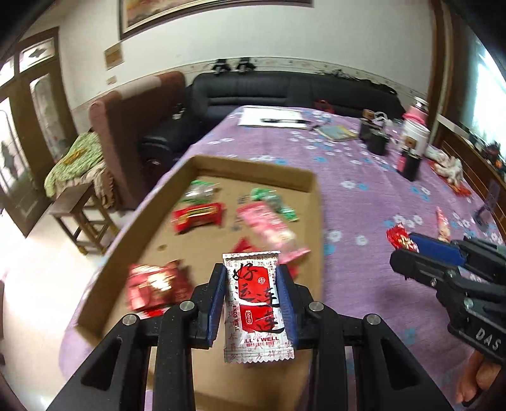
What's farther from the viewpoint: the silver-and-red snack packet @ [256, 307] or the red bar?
red bar
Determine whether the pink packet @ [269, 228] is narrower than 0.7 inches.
No.
